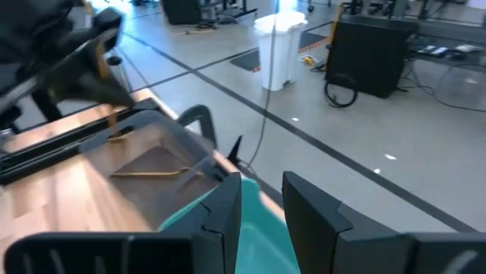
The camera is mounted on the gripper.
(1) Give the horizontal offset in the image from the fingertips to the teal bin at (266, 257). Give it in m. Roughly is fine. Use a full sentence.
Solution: Measured left/right from the fingertips, the teal bin at (266, 257) sits 0.02 metres to the right.
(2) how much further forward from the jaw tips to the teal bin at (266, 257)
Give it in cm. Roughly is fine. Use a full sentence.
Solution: The along-axis distance from the fingertips to the teal bin at (266, 257) works out to 14 centimetres.
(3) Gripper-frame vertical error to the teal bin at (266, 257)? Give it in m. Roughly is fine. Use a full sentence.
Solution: The gripper's vertical error to the teal bin at (266, 257), expressed in its own frame, is 0.19 metres down.
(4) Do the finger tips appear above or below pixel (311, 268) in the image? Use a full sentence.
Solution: The finger tips appear above pixel (311, 268) in the image.
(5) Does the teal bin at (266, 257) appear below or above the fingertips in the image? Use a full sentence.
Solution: The teal bin at (266, 257) appears below the fingertips in the image.
